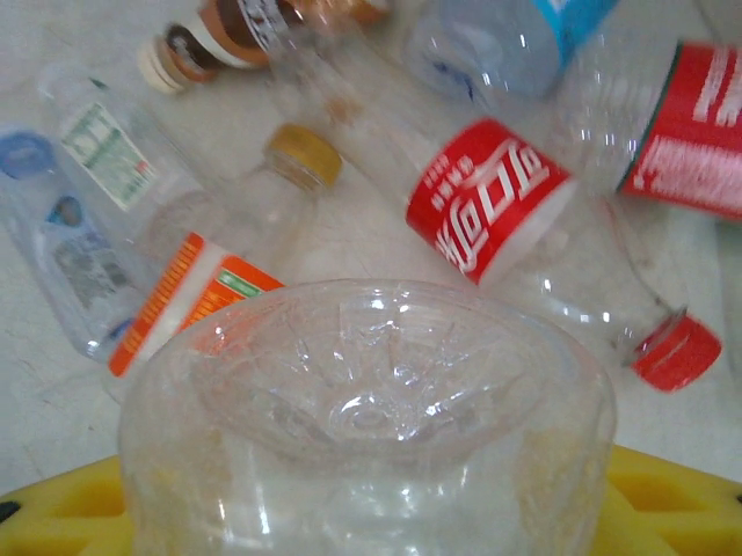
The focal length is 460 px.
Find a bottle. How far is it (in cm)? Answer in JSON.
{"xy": [501, 209], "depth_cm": 17.5}
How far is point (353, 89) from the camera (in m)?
0.23
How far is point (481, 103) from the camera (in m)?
0.20
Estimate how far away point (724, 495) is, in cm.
6.3
